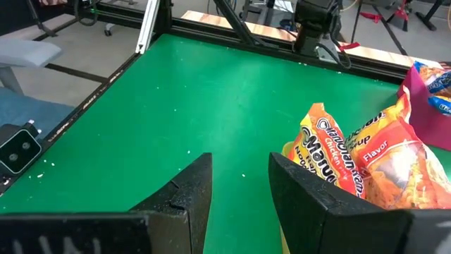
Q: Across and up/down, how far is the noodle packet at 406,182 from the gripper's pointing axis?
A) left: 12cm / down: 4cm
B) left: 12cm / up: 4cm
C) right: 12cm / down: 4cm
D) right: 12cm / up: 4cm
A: C
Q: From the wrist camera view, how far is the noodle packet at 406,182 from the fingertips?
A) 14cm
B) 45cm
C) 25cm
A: A
